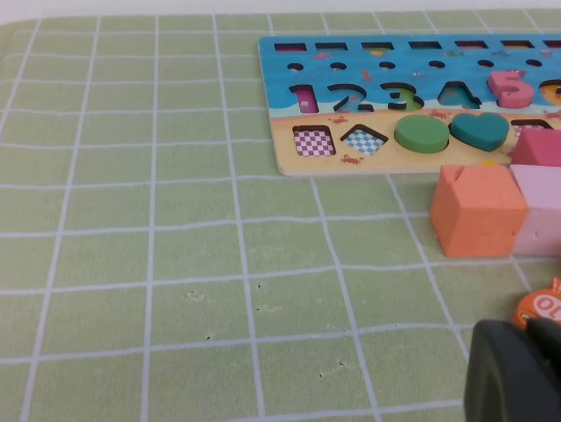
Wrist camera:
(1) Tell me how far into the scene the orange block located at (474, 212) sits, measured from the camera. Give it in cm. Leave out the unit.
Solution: 31.6
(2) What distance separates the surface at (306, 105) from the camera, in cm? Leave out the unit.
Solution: 44.5
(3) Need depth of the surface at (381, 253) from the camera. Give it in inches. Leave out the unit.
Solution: 13.2
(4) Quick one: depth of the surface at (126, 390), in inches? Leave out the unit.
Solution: 10.4
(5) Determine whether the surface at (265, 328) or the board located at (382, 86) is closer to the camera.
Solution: surface at (265, 328)
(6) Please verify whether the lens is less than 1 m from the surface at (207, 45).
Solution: yes
